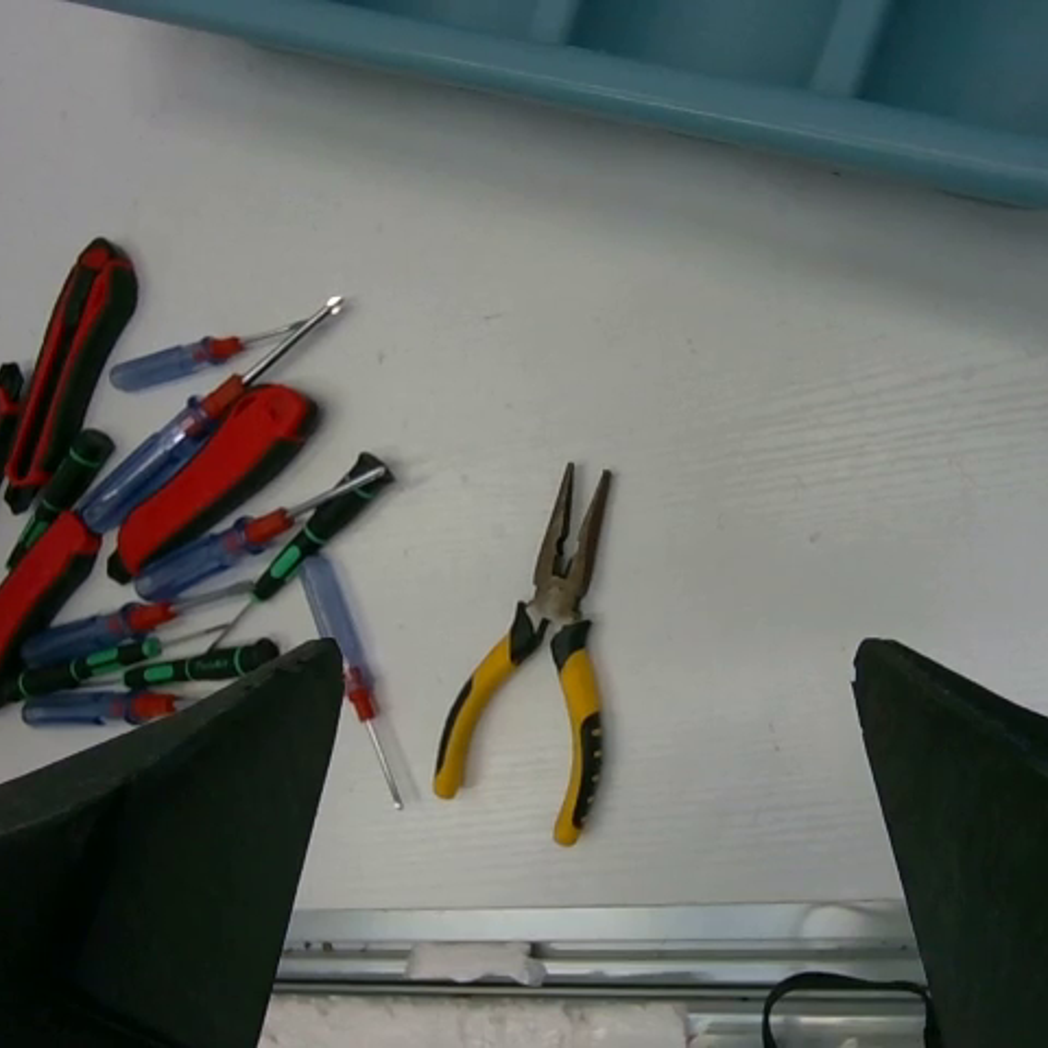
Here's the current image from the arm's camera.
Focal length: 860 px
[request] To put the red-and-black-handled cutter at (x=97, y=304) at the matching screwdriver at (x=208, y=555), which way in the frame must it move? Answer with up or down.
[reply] Down.
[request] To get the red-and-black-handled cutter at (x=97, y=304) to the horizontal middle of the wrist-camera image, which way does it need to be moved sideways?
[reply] Right.
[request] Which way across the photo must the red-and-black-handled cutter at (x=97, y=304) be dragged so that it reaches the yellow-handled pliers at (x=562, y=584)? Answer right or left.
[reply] Right.
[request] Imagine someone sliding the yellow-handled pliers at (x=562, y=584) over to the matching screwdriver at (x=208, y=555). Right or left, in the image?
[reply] Left.
